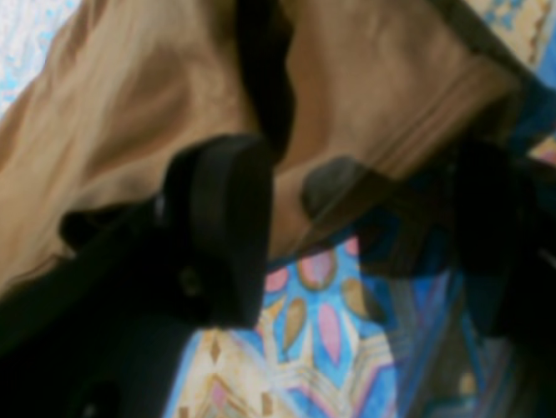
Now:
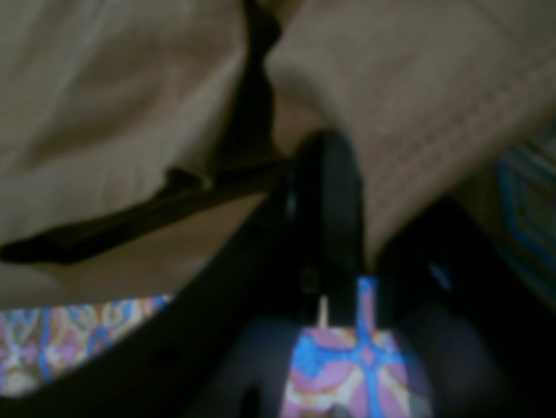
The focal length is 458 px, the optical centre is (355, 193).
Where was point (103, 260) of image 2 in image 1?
out of view
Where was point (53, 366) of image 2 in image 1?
out of view
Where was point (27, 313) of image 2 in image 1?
out of view
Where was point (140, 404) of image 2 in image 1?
on the gripper
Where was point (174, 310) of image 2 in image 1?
on the gripper
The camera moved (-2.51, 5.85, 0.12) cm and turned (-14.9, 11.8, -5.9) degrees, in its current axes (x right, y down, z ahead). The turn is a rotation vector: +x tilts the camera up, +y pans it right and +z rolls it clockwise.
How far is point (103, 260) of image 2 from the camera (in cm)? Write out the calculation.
Same point in image 1: out of view, so can't triangulate
Estimated depth ≈ 15.9 cm
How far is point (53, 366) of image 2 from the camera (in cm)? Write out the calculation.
Same point in image 1: out of view, so can't triangulate
Estimated depth ≈ 18.4 cm
